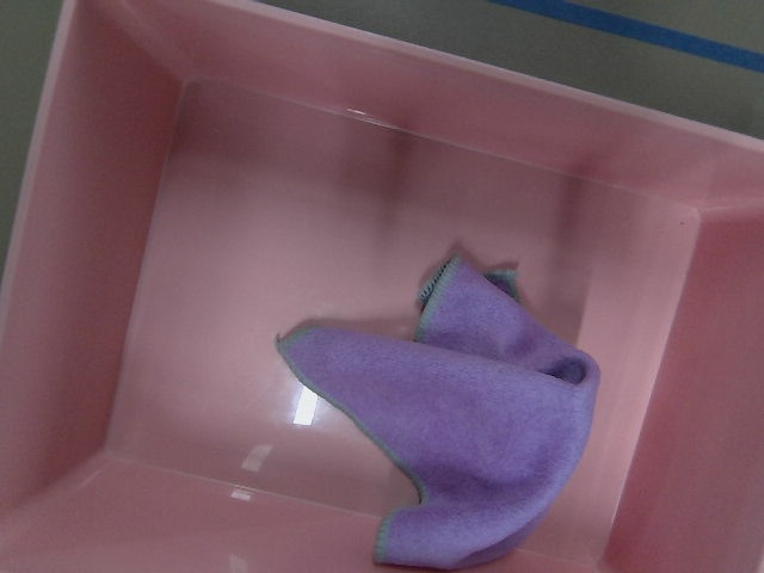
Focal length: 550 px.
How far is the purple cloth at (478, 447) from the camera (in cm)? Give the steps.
Real size ≈ 13.1 cm
Edges: (420, 323), (522, 539)
Size in pixels = √((522 - 420)² + (539 - 323)²) = 239 px
Depth = focal length × real size / size in pixels = 550 × 13.1 / 239 = 30.1 cm
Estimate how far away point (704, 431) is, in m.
0.278
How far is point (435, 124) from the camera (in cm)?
28.9
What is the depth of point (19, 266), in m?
0.212
